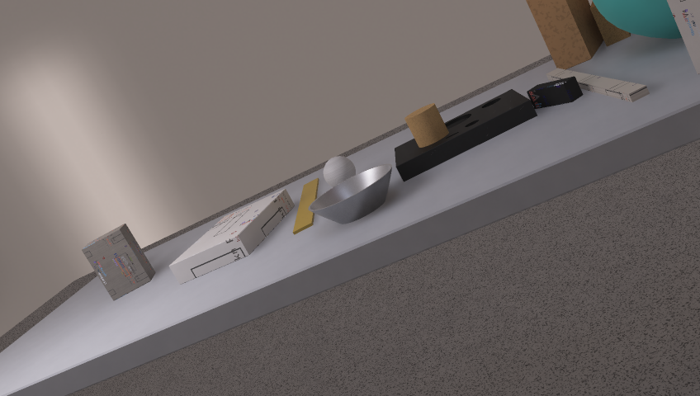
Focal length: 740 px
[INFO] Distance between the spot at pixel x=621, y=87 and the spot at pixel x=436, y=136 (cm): 21.5
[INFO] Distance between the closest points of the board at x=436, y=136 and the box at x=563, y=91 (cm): 0.5
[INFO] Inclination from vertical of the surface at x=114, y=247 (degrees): 0
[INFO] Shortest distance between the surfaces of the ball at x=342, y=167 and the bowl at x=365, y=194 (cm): 10.2
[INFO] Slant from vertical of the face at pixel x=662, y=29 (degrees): 48
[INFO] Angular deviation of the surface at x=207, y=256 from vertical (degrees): 0
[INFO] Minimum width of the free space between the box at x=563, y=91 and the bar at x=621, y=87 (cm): 0.9
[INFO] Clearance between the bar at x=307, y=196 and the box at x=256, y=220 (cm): 1.0
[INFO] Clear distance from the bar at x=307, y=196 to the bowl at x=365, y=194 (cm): 4.1
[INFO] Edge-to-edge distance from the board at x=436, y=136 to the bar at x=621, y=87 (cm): 5.4
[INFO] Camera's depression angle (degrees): 11
